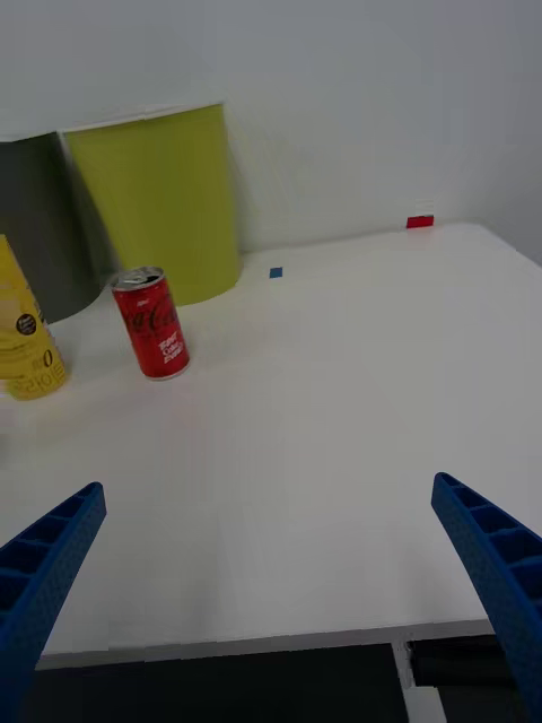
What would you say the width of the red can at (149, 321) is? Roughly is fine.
About 2 inches.

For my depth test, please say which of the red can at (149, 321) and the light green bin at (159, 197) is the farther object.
The light green bin.

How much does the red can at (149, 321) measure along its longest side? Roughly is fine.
About 4 inches.

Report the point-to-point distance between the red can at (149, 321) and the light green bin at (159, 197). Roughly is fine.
About 7 inches.

